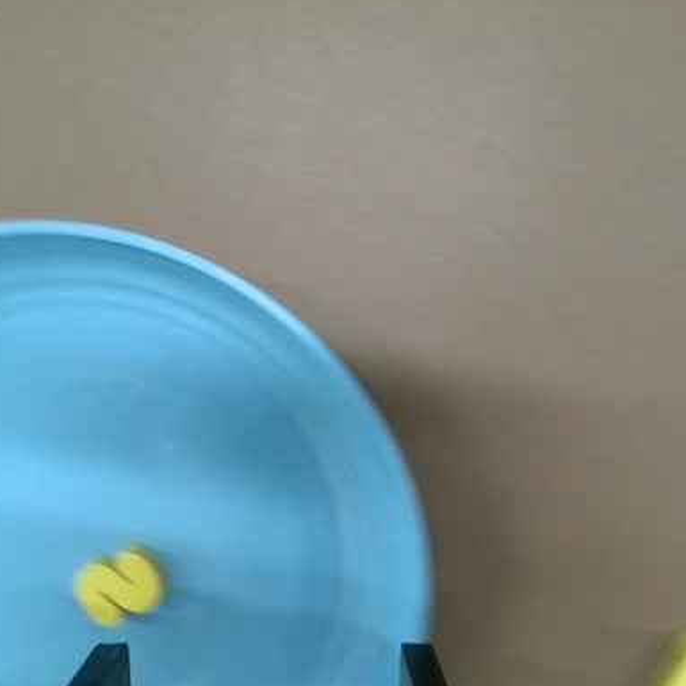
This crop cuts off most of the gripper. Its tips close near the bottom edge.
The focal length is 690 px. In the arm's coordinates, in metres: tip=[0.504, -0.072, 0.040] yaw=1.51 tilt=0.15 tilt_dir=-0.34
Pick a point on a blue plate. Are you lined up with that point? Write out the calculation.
Blue plate: at (9, 401)
Where the gripper would land: (278, 587)
Error right in the image ≈ -0.077 m
Error up in the image ≈ 0.057 m
Image right, in the arm's axes = (cos(yaw), sin(yaw)) = (cos(1.51), sin(1.51)) = (0.061, 0.998)
Image up, in the arm's axes = (-sin(yaw), cos(yaw)) = (-0.998, 0.061)
Move = error right × image right + error up × image up = -0.077 × (0.061, 0.998) + 0.057 × (-0.998, 0.061) = (-0.062, -0.073) m
Goal = tip + move = (0.504, -0.072) + (-0.062, -0.073) = (0.442, -0.145) m
Length of the move = √((-0.062)² + (-0.073)²) = 0.096 m
Lined up (within 0.02 m)? 0.096 ≥ 0.02, so no
